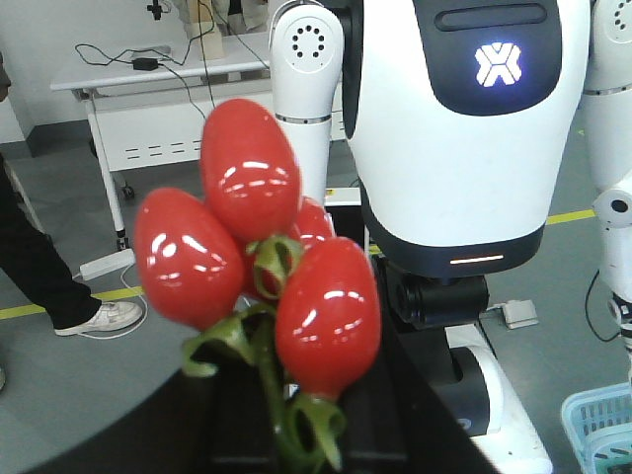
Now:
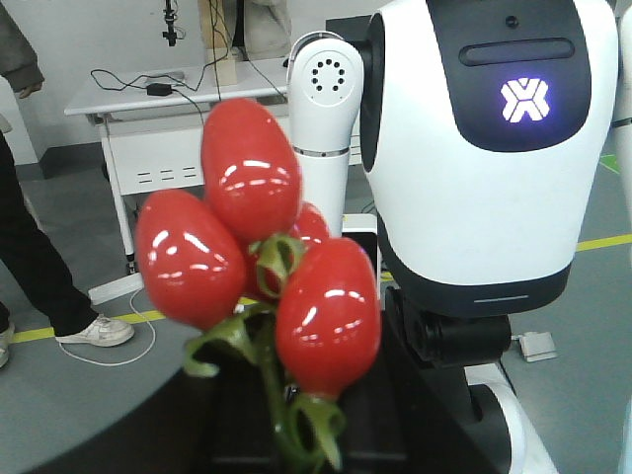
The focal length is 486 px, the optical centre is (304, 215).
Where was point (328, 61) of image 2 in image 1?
[308, 28]
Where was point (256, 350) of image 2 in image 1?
moved
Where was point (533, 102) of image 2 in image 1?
[506, 66]
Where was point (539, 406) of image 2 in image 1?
[520, 370]
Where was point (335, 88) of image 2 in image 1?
[315, 54]
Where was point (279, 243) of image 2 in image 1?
moved
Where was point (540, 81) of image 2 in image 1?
[513, 46]
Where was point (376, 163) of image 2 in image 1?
[357, 130]
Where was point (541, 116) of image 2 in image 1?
[514, 80]
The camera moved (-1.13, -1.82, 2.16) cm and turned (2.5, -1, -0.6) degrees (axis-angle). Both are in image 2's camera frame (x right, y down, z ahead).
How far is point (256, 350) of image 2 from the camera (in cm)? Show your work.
Match in image 1: it moved, so can't triangulate
Estimated depth ≈ 9.3 cm
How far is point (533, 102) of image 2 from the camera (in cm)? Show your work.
Match in image 1: (506, 66)
Lens distortion: small
With the camera's turn undone = (506, 66) rotated by (-2.5, 1, 0.6) degrees = (515, 90)
Disparity in x = 515 - 533 = -18 px
Pixels from centre = 515 - 304 = 211 px
Depth = (focal length × move right - pixels from centre × move ahead) / disparity = (486 × (-1.13) - 211 × 2.16) / (-18) = (-549.18 - 455.76) / (-18) = -1004.94 / (-18) = 55.8 cm
